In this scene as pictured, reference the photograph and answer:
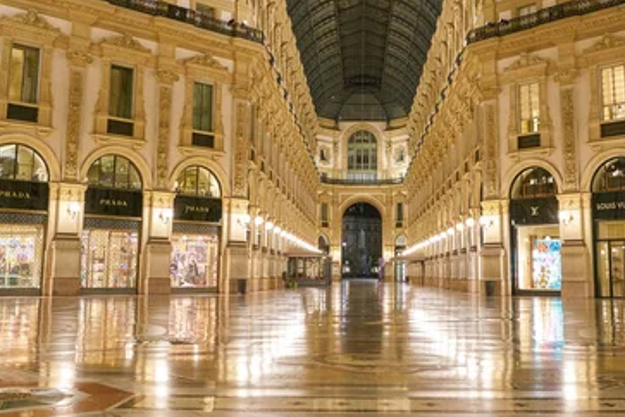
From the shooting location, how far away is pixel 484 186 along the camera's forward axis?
1301 inches

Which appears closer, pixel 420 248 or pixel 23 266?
pixel 23 266

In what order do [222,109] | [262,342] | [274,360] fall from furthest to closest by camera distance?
[222,109], [262,342], [274,360]

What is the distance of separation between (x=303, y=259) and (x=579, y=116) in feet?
101

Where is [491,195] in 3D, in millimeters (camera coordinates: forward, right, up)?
(32600, 8603, 615)

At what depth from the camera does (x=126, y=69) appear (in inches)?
1299

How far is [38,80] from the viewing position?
30587 millimetres

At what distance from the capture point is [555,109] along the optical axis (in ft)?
101

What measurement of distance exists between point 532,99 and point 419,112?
35798mm

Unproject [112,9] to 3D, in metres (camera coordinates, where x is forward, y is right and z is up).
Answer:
(31.76, -8.95, 8.99)

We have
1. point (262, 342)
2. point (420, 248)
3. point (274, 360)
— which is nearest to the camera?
point (274, 360)

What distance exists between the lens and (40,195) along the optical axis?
99.8 feet

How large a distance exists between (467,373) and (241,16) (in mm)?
32562

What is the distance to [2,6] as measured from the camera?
29875mm

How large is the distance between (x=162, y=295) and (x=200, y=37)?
1253 cm

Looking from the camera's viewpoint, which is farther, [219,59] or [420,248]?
[420,248]

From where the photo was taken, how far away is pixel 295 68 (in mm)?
58055

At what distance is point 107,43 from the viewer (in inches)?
1263

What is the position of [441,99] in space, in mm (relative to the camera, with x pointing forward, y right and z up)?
(48251, 9185, 7782)

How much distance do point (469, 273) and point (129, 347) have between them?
3129cm

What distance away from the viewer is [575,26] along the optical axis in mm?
29738

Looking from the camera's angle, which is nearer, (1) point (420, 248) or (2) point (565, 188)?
(2) point (565, 188)

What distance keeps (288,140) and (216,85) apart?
19567 millimetres
